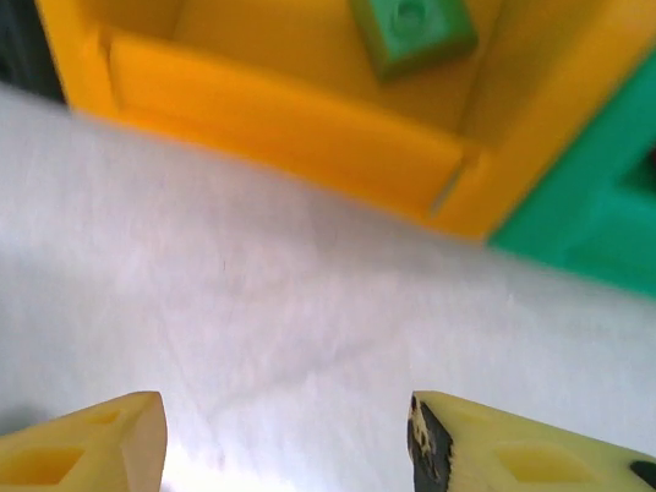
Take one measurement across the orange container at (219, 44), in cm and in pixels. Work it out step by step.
Physical size ≈ 12.6 cm
Edge pixels: (65, 90), (613, 90)
Size in the image = 613 − 65 = 548 px
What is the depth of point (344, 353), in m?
0.162
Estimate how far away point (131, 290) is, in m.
0.170
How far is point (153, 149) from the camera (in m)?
0.167
